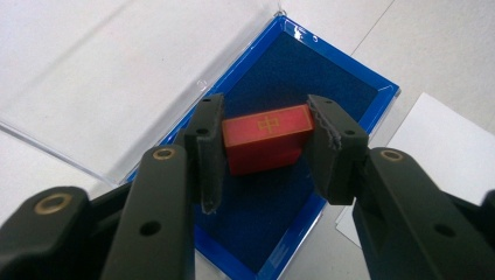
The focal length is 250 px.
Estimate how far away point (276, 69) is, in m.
0.14
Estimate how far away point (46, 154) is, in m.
0.14
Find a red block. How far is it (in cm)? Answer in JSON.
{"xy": [265, 140], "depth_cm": 9.8}
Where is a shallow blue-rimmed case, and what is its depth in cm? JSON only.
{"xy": [327, 70], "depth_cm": 14.6}
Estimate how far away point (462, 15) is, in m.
0.18
